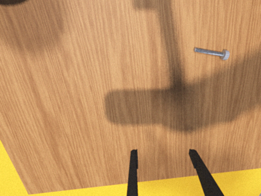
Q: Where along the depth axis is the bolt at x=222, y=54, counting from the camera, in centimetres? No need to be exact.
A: 19 centimetres
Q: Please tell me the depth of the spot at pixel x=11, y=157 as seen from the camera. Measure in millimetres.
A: 250 millimetres
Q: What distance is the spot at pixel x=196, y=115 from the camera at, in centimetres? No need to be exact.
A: 23 centimetres
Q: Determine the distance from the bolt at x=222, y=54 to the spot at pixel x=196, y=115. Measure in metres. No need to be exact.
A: 0.08 metres
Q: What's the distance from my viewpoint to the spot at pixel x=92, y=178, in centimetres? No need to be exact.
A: 27 centimetres
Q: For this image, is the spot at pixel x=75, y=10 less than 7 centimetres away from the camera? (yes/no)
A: No
